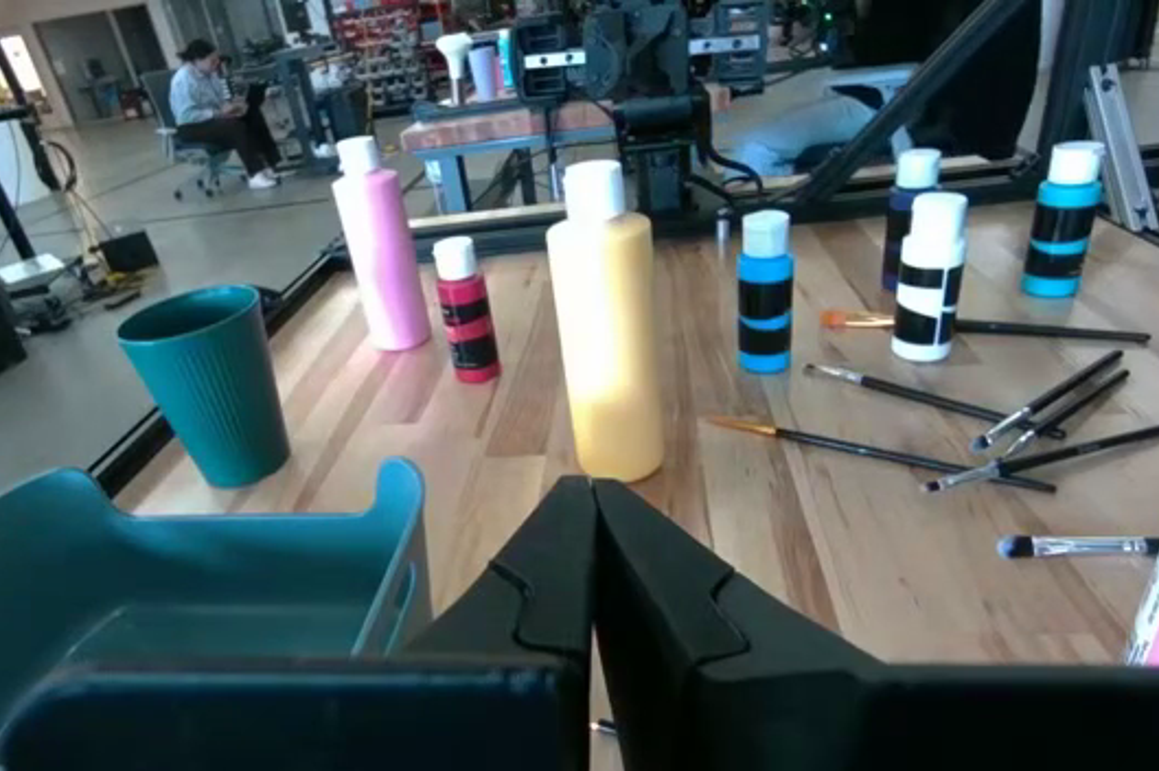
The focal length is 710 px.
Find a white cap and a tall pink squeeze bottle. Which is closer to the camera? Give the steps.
White cap: pixel (592, 176), depth ≈ 31.8 cm
Tall pink squeeze bottle: pixel (369, 196), depth ≈ 52.0 cm
Comparison: 31.8 < 52.0
Answer: white cap
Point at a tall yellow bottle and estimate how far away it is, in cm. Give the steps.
Location: (601, 239)
Edge pixels: (559, 327), (653, 316)
Apparent size = √((653 - 559)² + (327 - 316)²) = 95 px
Physical size ≈ 4.6 cm
Distance = focal length · physical size / apparent size = 710 · 4.6 / 95 = 34.4 cm
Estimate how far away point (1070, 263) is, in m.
0.479
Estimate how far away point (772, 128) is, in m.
2.075
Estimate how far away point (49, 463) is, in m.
2.410
